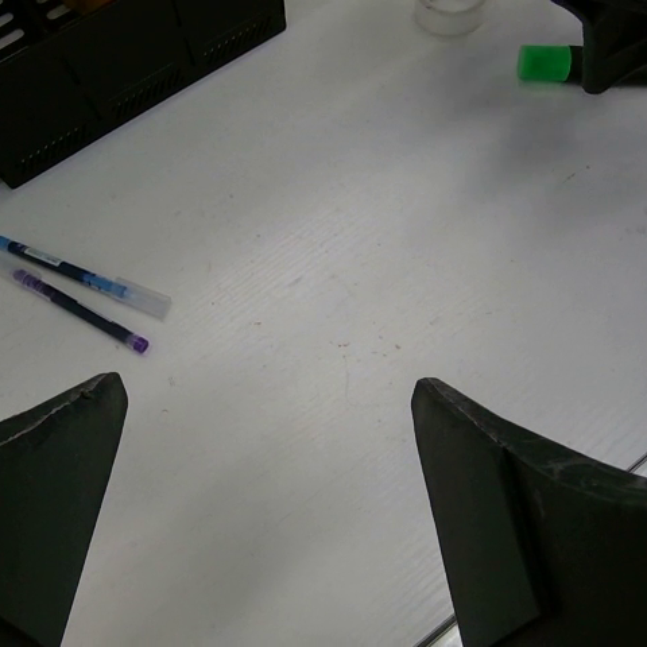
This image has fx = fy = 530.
1. Does the purple pen seen at (80, 307) have to shift right or left so it's in the horizontal middle of the photo?
Right.
2. Horizontally, is the blue pen seen at (80, 274) on the left of the gripper? Answer yes or no.
Yes.
